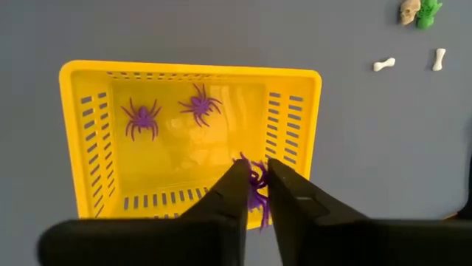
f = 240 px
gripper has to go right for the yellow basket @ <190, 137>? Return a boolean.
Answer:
false
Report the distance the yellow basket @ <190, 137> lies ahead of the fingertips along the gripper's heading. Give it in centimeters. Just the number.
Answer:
9.0
